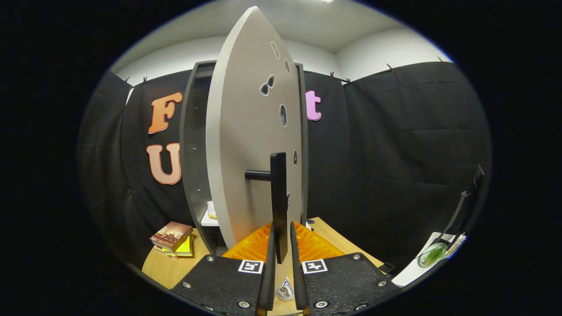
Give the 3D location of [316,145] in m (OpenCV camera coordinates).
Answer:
(0.217, -0.147, 0.967)

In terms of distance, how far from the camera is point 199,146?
0.454m

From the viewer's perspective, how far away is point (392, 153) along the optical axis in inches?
29.93

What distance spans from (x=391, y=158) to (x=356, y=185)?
0.397 m

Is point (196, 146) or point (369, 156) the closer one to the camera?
point (196, 146)

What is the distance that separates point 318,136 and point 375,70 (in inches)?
40.54

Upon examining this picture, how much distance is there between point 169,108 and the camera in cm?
63.5

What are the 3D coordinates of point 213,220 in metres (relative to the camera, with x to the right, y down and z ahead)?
(-0.238, 0.215, 0.402)

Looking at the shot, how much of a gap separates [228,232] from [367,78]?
1.334 metres

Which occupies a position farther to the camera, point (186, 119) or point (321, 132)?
point (321, 132)

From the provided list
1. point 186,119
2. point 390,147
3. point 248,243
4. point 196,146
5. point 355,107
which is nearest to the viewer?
point 248,243

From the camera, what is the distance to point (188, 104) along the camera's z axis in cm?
31.5

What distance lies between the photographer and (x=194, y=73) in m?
0.283

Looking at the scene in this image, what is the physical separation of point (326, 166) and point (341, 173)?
14.5 cm

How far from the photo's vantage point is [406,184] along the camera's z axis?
25.86 inches

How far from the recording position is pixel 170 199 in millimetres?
667

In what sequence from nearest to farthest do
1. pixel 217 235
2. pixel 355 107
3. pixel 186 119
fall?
pixel 186 119, pixel 217 235, pixel 355 107

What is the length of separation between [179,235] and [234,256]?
0.739 metres

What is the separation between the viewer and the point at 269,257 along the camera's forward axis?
0.078 meters

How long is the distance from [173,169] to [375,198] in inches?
54.41

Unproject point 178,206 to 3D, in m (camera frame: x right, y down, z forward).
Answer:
(-0.670, 0.305, 0.683)

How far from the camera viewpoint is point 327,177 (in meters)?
1.000

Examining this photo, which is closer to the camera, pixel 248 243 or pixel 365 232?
pixel 248 243
